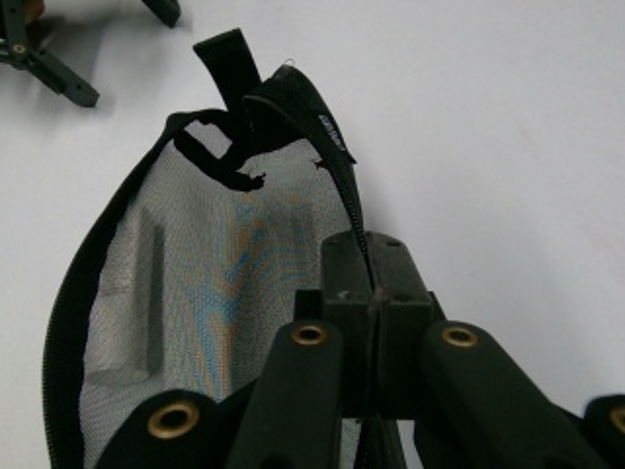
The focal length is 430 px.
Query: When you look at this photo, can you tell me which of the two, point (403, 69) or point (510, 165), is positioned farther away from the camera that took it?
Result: Farther: point (403, 69)
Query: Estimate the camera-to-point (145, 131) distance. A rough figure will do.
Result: 28 centimeters from the camera.
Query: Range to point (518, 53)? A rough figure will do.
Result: Approximately 29 centimeters.
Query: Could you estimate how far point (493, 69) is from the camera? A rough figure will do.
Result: I'd estimate 28 centimeters.
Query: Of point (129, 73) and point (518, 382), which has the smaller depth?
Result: Closer: point (518, 382)
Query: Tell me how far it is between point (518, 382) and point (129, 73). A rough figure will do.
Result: Looks like 33 centimeters.
